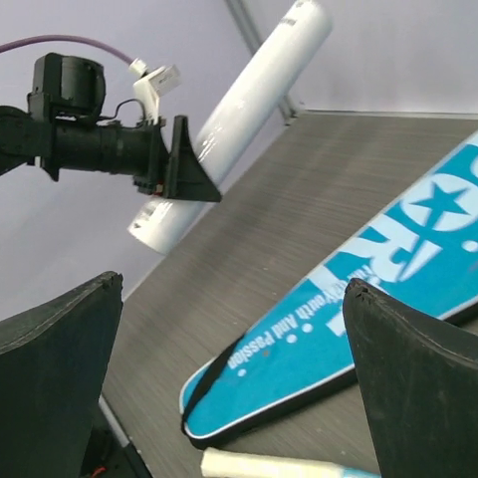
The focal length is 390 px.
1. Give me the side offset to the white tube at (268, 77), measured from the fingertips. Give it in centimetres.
right by 4.1
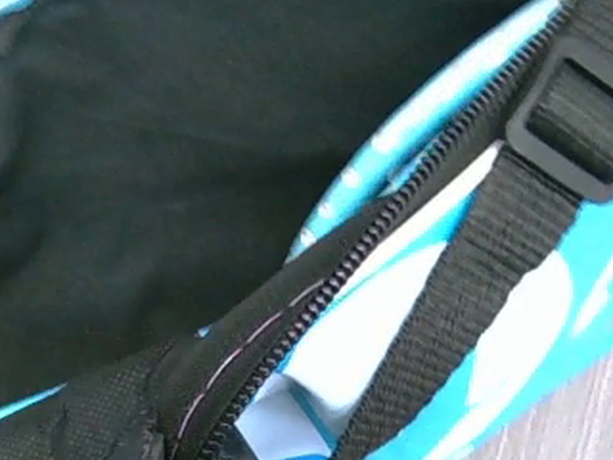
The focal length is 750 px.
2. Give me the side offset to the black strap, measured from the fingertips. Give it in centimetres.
right by 7.2
